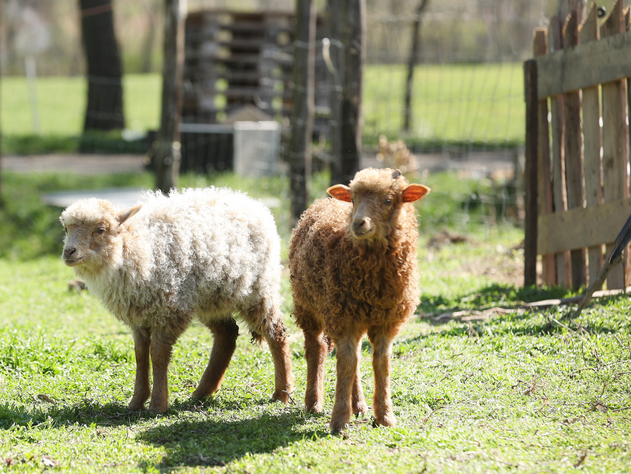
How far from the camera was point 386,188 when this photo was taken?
8125 mm

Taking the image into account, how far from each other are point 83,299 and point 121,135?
20335 millimetres

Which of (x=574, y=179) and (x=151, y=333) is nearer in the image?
(x=151, y=333)

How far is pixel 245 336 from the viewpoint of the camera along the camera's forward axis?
12.6m

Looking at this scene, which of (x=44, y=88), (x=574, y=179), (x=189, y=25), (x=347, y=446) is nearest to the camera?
(x=347, y=446)

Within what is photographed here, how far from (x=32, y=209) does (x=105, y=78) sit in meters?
13.0

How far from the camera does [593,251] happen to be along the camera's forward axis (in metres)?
13.3

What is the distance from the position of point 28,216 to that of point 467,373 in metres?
15.1

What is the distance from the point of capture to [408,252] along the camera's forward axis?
27.7 feet

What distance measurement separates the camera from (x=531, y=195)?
14344 millimetres

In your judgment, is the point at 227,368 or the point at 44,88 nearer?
the point at 227,368

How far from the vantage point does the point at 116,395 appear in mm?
9852

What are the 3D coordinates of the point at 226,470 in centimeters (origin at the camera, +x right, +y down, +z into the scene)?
(-49, 129, 730)

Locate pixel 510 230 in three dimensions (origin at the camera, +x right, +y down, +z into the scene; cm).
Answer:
(315, -10, 2123)

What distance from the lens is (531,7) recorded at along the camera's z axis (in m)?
62.3

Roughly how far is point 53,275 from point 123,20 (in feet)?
204

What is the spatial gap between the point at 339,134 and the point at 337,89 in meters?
0.60

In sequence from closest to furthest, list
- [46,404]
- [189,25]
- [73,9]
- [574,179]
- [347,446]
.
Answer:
[347,446] → [46,404] → [574,179] → [189,25] → [73,9]

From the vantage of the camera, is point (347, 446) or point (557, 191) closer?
point (347, 446)

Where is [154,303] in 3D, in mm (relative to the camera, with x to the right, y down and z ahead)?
(-1122, 461, 9203)

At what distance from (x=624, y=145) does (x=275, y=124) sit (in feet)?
59.7

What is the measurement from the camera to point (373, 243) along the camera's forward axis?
8250mm

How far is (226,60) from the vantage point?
1266 inches
